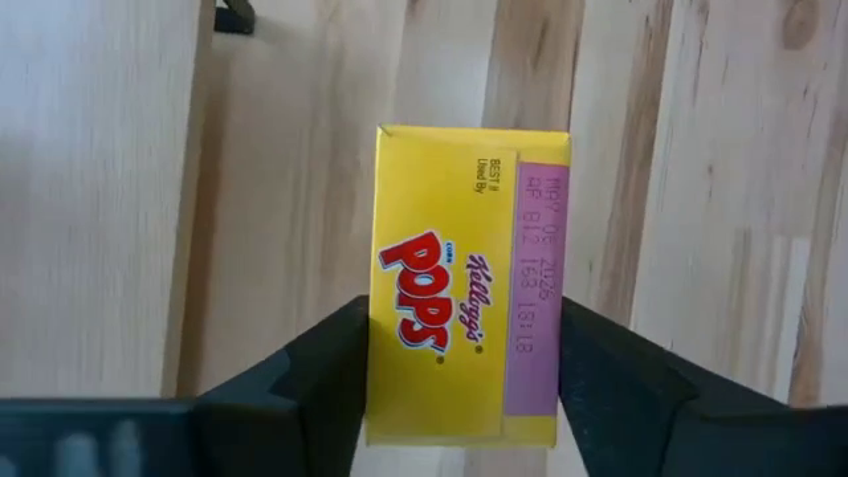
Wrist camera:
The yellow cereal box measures 4.1 cm across.
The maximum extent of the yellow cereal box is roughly 6.8 cm.
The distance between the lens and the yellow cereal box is 9.1 cm.
